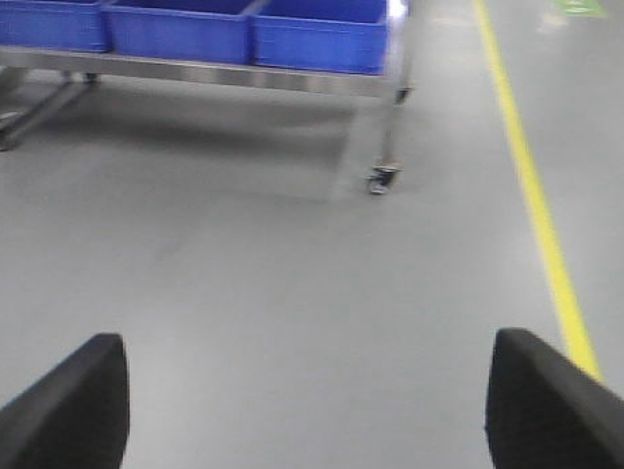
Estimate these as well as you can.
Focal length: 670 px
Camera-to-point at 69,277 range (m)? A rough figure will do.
1.8

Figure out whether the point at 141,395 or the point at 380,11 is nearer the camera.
point at 141,395

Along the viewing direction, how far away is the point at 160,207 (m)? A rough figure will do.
2.1

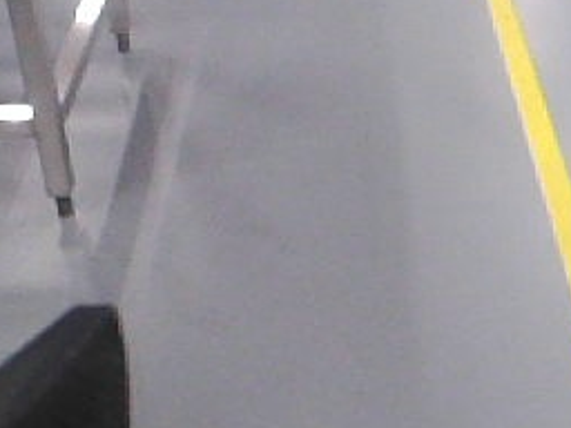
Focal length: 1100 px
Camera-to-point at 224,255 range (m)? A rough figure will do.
1.8

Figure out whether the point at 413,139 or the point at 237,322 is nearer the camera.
point at 237,322

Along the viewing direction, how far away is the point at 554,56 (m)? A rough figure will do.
2.2

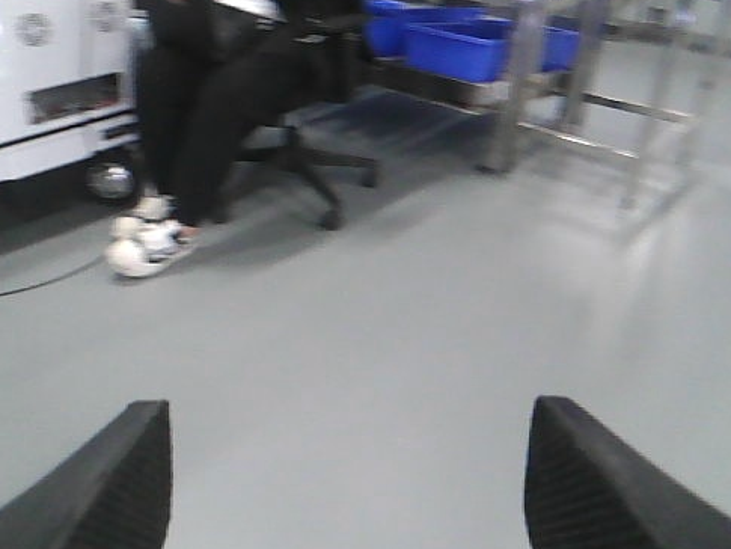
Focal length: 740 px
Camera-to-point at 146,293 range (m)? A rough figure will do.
2.0

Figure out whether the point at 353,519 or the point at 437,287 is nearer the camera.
point at 353,519

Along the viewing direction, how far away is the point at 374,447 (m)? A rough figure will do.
1.6

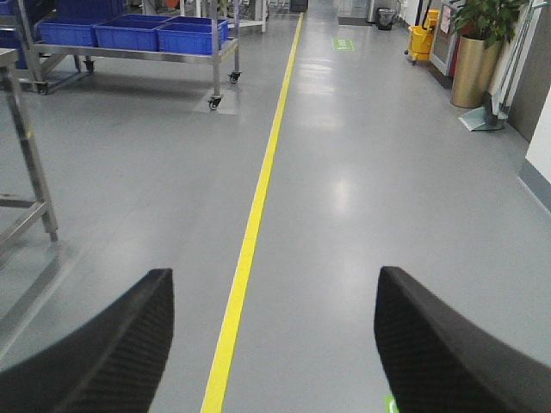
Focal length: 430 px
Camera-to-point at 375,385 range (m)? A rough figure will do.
1.3

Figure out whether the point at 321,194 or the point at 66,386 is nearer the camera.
point at 66,386

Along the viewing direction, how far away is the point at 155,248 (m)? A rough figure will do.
1.8

